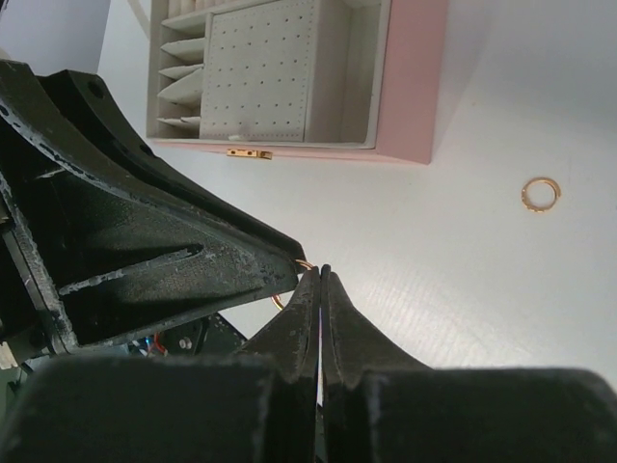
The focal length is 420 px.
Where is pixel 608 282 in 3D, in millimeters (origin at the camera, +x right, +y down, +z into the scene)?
(174, 29, 231)

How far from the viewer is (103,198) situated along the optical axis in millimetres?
144

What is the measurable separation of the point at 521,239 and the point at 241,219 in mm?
191

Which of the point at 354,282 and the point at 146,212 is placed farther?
the point at 354,282

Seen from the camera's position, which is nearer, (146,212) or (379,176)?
(146,212)

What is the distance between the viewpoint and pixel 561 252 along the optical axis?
246 millimetres

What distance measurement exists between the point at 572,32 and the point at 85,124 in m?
0.264

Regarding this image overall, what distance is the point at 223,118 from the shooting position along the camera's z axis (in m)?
0.310

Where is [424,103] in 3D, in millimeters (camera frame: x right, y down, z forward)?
(77, -85, 272)

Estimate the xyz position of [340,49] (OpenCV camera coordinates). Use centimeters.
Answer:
(2.1, -11.9, 27.1)

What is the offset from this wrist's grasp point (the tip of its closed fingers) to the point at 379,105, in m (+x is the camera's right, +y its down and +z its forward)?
(0.035, -0.087, 0.080)

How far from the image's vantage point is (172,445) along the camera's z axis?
0.030 metres

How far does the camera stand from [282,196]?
381 mm

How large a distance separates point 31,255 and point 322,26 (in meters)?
0.206

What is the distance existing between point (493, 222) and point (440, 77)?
10.7 cm

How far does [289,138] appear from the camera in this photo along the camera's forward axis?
27.1 centimetres

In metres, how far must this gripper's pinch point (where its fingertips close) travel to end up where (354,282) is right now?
0.193

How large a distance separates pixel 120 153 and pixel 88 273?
0.045 m

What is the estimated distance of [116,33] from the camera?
0.546 m

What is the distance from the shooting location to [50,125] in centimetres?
13.5

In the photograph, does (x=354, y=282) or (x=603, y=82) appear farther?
(x=354, y=282)

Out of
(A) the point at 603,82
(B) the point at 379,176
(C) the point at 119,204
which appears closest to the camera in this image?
(C) the point at 119,204

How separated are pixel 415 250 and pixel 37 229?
236 millimetres

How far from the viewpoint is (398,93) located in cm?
24.2

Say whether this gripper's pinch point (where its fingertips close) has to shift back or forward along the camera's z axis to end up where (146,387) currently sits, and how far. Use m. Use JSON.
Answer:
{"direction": "back", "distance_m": 0.117}

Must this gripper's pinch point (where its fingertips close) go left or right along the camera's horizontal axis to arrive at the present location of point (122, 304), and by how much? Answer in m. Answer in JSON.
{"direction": "left", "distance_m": 0.072}

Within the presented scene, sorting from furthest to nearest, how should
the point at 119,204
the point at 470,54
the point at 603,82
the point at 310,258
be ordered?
the point at 310,258 > the point at 470,54 > the point at 603,82 > the point at 119,204
